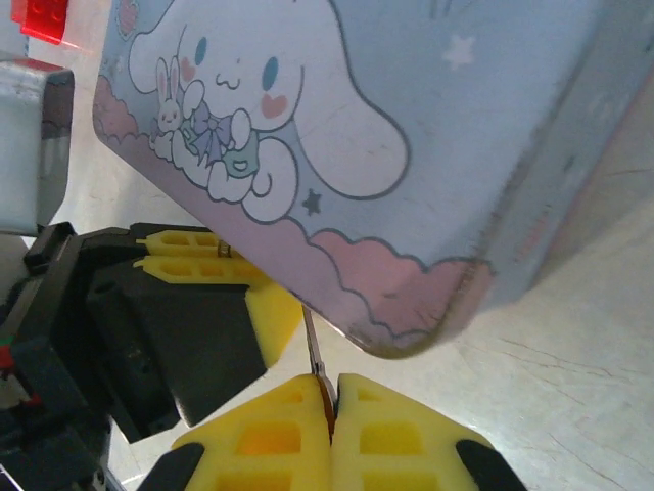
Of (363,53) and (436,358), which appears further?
(436,358)

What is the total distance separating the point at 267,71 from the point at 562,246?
10.2cm

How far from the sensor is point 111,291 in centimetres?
11.9

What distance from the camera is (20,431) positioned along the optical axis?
0.10 m

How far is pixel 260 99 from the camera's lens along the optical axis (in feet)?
0.31

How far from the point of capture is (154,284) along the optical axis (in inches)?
4.84

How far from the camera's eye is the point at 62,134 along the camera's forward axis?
12.0 cm

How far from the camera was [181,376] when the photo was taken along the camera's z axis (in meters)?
0.13

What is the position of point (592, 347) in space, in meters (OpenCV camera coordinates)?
(0.081, 0.030, 0.119)

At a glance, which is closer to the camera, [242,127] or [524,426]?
[242,127]

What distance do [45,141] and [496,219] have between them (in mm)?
116

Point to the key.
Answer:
(313,353)

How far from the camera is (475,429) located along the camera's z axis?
0.14 m

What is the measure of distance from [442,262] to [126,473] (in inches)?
13.20

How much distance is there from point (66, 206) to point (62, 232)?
267mm

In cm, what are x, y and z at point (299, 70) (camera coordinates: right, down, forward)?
(-0.5, -3.8, 8.7)

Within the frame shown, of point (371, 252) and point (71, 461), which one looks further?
point (71, 461)

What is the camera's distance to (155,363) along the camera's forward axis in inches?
5.13
